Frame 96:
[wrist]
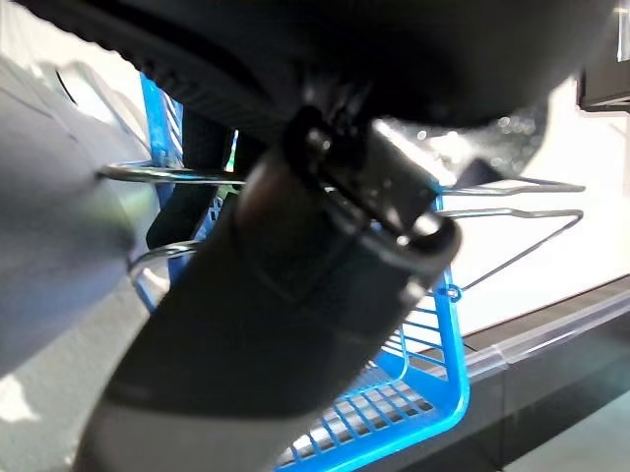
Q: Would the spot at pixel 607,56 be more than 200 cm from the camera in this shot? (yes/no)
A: No.
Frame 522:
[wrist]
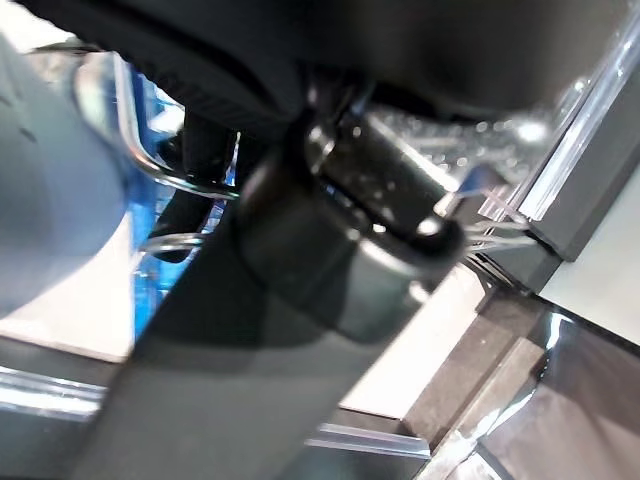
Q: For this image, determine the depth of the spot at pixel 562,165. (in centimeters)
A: Approximately 65.8 cm.
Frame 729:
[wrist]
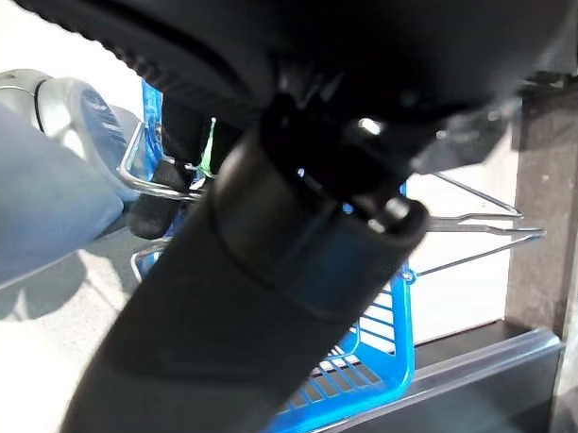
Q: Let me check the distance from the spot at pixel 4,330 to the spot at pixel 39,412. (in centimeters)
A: Approximately 15.2 cm.
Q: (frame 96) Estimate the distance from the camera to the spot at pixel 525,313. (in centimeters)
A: Approximately 87.7 cm.
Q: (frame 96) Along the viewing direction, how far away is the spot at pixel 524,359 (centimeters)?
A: Approximately 71.3 cm.
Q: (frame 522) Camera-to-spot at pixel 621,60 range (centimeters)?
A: Approximately 61.9 cm.
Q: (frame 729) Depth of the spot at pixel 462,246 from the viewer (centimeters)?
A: Approximately 70.8 cm.
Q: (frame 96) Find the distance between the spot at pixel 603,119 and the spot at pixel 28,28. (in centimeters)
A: Approximately 139.4 cm.
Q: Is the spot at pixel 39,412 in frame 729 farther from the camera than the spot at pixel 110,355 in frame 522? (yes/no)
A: No.
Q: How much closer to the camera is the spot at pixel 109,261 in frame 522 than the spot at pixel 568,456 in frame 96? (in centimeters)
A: 18.4 cm.
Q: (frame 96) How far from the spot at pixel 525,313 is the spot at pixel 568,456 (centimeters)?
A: Approximately 36.3 cm.
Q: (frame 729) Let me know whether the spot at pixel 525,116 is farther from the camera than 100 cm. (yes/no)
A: No.
